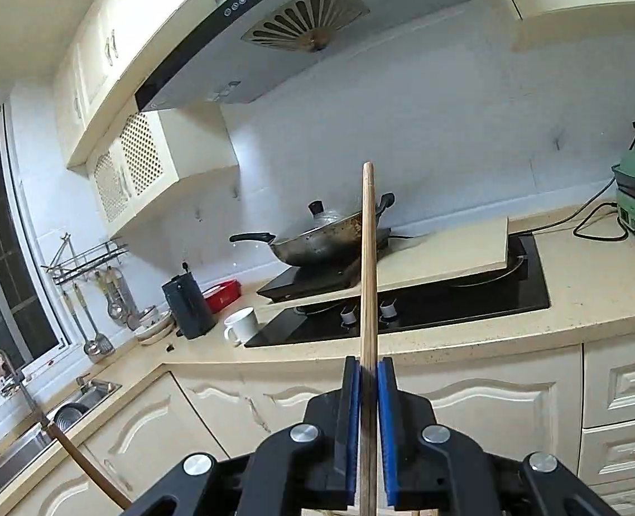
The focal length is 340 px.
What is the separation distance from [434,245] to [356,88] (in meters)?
0.569

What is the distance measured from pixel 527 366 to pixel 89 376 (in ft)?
5.293

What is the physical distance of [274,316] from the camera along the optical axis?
1.031 meters

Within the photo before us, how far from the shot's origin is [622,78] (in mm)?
570

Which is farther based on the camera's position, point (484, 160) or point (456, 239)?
point (484, 160)

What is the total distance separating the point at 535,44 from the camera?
2.237 feet

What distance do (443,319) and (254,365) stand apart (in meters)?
0.463

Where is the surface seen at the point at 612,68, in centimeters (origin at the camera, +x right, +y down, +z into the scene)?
(78.1, -56.1, 57.7)

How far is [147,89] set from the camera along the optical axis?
771 mm

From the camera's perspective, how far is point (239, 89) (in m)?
1.042

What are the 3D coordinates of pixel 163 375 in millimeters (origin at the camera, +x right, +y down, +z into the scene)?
(-545, 391, 1060)

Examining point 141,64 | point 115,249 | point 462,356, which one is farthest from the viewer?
point 115,249

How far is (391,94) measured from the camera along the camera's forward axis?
95.7cm

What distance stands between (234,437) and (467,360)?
0.871 m

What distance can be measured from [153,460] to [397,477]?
1.199 m

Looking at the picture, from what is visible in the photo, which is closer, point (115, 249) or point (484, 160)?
point (484, 160)

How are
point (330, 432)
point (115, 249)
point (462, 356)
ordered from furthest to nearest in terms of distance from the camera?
point (115, 249)
point (462, 356)
point (330, 432)

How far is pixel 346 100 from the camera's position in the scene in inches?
40.63

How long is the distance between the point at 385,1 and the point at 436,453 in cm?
99.8

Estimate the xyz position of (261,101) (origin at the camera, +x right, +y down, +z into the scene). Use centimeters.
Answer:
(-22.1, -58.3, 118.4)

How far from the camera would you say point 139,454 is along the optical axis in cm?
88.2

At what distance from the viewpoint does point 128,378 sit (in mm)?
1053
